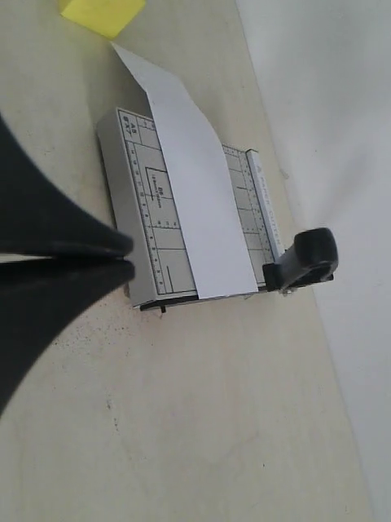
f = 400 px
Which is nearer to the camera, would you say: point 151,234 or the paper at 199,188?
Looks like point 151,234.

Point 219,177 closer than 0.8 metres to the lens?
yes

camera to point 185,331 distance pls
Point 185,331 sits about 0.396 metres away.

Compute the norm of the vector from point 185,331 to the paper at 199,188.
Somewhere around 0.146 metres.

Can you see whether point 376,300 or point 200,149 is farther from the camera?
Point 376,300 is the more distant one.

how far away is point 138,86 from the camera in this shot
It's about 0.450 metres away.

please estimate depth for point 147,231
The depth is 0.341 metres.

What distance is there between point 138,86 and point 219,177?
My estimate is 0.134 metres.

